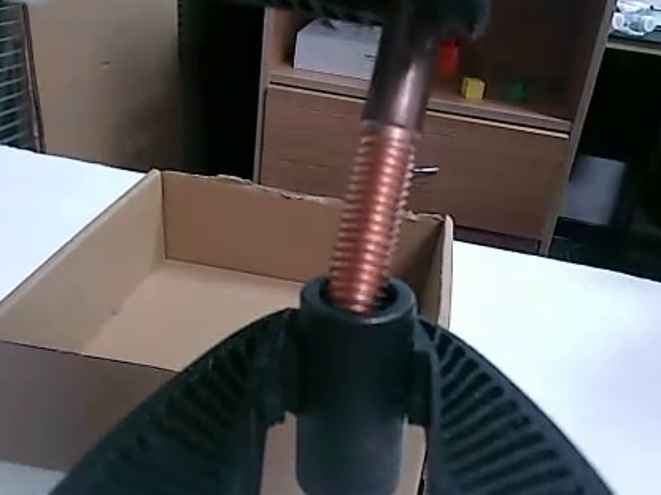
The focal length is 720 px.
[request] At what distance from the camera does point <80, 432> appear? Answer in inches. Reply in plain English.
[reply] The distance between the lens and point <80, 432> is 9.3 inches.
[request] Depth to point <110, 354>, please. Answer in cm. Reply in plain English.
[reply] Point <110, 354> sits 29.8 centimetres from the camera.
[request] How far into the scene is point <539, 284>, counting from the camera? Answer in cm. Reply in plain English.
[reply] Seen from the camera, point <539, 284> lies at a depth of 38.4 centimetres.
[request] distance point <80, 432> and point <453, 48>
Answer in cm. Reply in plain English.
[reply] The actual distance between point <80, 432> and point <453, 48> is close to 106.8 centimetres.
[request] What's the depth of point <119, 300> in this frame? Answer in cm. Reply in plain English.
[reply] Point <119, 300> sits 32.4 centimetres from the camera.
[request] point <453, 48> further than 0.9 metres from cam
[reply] Yes
